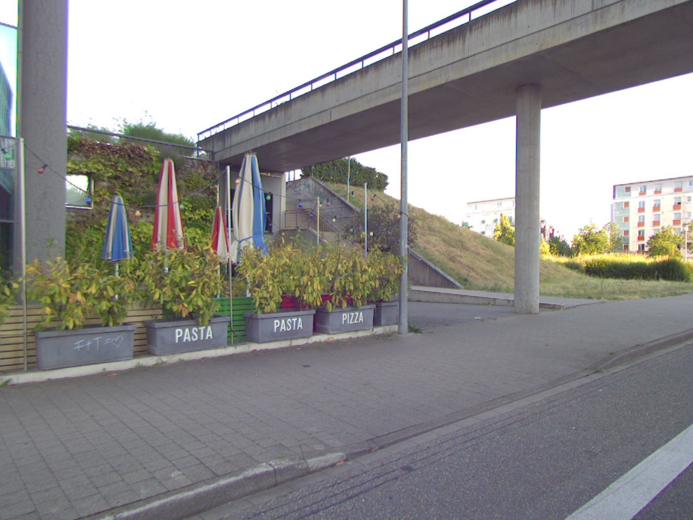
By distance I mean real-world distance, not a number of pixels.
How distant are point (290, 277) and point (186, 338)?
1832 mm

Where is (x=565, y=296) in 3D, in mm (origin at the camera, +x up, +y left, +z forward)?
(-1138, -7207, 16162)

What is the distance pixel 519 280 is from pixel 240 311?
7629 millimetres

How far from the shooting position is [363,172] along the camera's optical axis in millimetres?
30374

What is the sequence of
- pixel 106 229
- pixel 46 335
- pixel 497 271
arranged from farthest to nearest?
1. pixel 497 271
2. pixel 106 229
3. pixel 46 335

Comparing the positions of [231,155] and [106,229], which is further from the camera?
[231,155]

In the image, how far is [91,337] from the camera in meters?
5.83

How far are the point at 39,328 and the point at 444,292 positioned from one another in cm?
1267

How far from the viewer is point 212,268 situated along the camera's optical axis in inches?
264

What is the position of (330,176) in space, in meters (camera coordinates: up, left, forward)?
(4.62, 0.86, 28.53)

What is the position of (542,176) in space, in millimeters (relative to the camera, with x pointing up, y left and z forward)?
(2013, -4952, 12426)

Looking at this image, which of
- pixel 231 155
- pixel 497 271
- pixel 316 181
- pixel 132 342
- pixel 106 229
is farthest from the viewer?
pixel 316 181

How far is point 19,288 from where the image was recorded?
5.76 meters

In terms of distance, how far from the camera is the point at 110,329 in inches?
235

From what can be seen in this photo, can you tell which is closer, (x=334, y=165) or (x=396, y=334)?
(x=396, y=334)

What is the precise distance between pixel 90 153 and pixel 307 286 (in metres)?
14.4

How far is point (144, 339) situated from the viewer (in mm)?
6732

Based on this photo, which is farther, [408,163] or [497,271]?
[497,271]

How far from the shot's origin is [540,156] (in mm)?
12283

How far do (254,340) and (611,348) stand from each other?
5375 mm

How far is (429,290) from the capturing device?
1691 centimetres

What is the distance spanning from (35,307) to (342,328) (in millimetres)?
4345

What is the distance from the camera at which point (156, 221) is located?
1236cm
